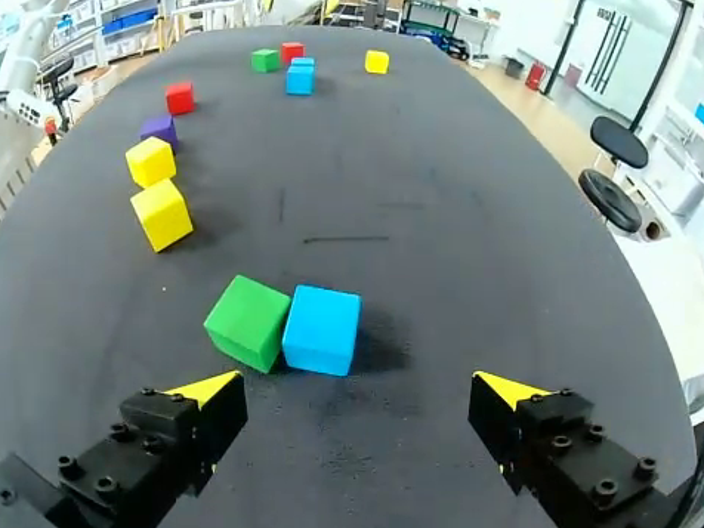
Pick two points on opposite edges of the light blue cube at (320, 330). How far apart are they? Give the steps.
Actual span ≈ 3.0 cm
Opposite edges: (286, 324), (356, 337)
Span in the image = √((356 - 286)² + (337 - 324)²) = 71 px
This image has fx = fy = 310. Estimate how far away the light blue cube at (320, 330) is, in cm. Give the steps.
Distance from the camera = focal length × actual span / span in the image = 310 × 3.0 / 71 = 13.1 cm
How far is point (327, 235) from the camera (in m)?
0.203
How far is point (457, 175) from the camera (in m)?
0.275
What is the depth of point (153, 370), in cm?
12.9
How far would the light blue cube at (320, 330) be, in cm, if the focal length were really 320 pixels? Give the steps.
Distance from the camera = focal length × actual span / span in the image = 320 × 3.0 / 71 = 13.5 cm
